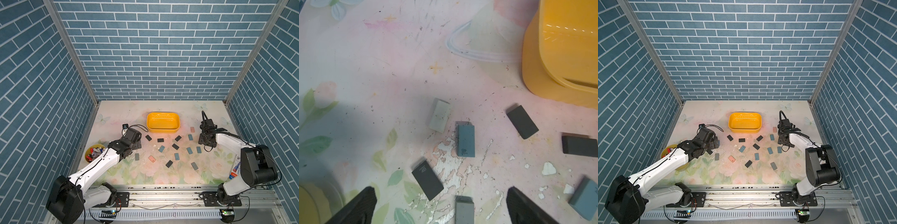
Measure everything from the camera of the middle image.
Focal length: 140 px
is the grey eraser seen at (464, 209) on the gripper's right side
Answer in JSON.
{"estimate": true}
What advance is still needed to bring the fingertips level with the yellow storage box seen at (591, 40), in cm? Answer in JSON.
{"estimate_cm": 21.3}
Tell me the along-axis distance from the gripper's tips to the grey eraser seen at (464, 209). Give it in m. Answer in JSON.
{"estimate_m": 0.045}
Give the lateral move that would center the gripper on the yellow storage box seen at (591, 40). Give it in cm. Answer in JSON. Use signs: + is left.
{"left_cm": -27.0}
